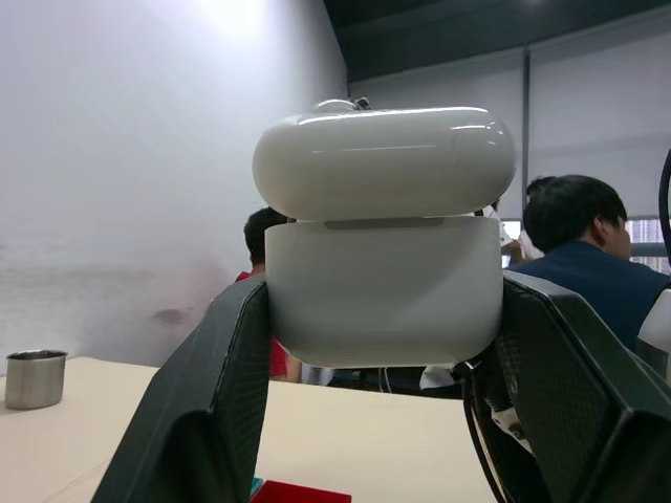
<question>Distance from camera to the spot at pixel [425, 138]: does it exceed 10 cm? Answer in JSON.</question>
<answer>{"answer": false}</answer>
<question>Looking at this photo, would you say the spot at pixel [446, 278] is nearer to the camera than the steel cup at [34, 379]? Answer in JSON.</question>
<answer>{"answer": true}</answer>
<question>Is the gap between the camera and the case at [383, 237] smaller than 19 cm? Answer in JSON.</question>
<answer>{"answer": true}</answer>
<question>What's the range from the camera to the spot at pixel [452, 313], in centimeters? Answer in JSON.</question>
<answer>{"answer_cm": 8}</answer>
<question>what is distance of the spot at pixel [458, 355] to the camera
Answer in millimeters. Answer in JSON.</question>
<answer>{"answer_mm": 86}</answer>
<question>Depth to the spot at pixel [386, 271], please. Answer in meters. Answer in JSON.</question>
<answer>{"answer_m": 0.09}</answer>
